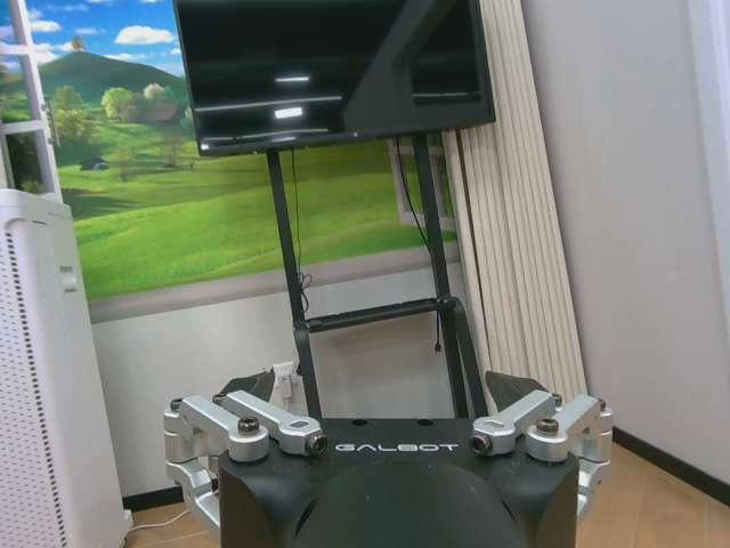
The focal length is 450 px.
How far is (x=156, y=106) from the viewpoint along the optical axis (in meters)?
1.577

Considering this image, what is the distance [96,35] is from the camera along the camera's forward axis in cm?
154.6

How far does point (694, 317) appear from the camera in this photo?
1181 millimetres

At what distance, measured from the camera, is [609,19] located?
1275mm

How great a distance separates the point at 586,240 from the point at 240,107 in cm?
123.6

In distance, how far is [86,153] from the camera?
5.084ft

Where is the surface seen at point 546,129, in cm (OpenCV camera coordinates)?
(69.4, -54.7, 164.7)

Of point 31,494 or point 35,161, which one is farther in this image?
point 35,161

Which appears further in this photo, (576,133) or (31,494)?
(576,133)

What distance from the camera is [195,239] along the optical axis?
1.607 m

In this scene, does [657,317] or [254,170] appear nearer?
[657,317]

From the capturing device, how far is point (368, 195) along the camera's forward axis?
168.5 cm

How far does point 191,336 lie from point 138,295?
235mm

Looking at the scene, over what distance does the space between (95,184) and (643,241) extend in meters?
1.797

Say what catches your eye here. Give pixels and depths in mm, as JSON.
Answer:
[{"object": "tv", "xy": [332, 63], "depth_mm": 1408}]

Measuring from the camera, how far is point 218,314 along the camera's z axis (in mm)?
1627

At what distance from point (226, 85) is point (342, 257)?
2.289 ft

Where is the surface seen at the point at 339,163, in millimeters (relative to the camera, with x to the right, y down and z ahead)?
(-77, -422, 1666)
